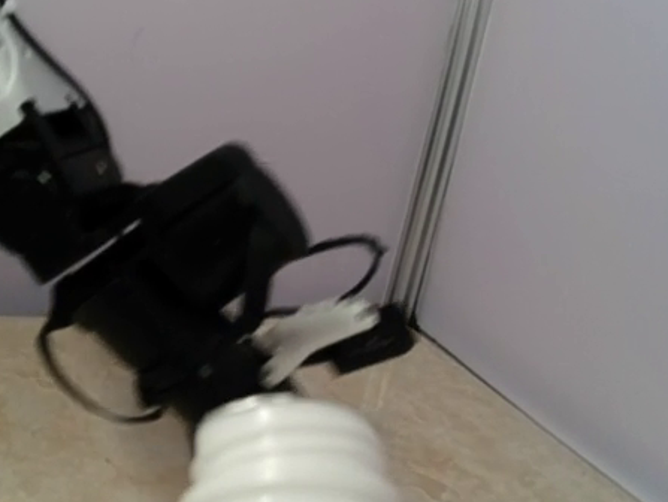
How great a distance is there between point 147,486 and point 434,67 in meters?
0.65

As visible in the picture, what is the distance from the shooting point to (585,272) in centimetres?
79.6

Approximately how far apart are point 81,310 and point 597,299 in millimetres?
571

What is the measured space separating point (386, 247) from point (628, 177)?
36.9cm

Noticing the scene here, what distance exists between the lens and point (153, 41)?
768mm

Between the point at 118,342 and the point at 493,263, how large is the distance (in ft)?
2.02

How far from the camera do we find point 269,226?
365mm

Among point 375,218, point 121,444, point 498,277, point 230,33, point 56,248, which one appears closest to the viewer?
point 56,248

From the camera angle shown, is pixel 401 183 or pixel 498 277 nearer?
pixel 498 277

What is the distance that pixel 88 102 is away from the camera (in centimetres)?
42.2

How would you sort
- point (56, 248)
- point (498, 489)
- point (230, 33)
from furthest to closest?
point (230, 33) → point (498, 489) → point (56, 248)

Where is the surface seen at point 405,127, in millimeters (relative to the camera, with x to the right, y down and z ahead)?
(93, -158, 975)

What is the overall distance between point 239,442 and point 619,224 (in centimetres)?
73.3

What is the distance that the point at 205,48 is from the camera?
80.1 cm

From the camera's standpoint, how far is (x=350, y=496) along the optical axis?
88mm

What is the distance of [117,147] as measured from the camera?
0.79 meters

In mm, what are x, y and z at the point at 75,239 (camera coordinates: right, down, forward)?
(-125, -5, 357)

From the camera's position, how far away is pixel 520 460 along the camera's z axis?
0.70 m

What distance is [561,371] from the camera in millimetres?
816

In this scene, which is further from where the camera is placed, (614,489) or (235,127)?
(235,127)

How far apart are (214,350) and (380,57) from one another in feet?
1.99

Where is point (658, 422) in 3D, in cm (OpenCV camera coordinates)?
(31.4, 16.6, 70.5)

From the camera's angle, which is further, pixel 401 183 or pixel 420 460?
pixel 401 183
